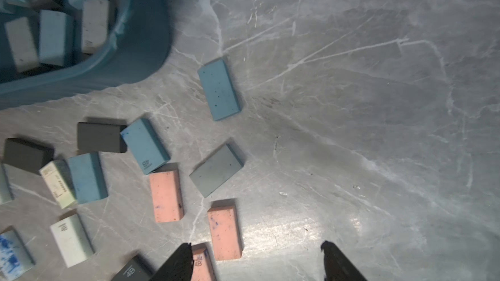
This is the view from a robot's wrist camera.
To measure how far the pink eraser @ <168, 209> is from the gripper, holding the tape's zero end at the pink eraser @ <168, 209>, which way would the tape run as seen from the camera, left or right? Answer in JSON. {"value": "right"}
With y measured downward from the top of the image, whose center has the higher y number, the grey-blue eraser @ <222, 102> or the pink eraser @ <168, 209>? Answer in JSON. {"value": "the pink eraser"}
